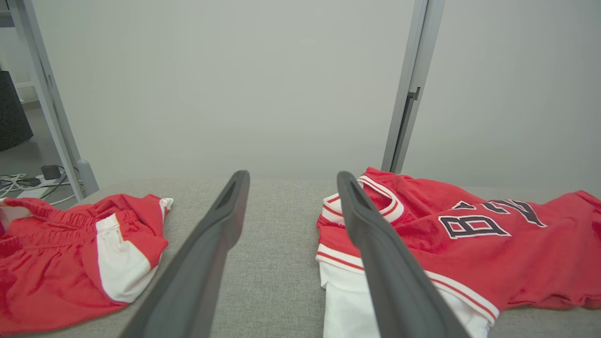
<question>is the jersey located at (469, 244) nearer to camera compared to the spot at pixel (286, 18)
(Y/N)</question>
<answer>Y</answer>
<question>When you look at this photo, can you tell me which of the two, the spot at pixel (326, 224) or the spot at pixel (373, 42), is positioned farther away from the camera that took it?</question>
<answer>spot at pixel (373, 42)</answer>
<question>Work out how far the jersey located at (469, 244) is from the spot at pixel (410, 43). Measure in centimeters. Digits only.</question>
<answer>52.2</answer>
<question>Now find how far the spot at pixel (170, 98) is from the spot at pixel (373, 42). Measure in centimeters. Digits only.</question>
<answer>57.2</answer>
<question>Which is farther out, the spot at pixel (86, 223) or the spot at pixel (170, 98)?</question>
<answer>spot at pixel (170, 98)</answer>
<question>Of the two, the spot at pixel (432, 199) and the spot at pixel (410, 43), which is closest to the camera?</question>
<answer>spot at pixel (432, 199)</answer>
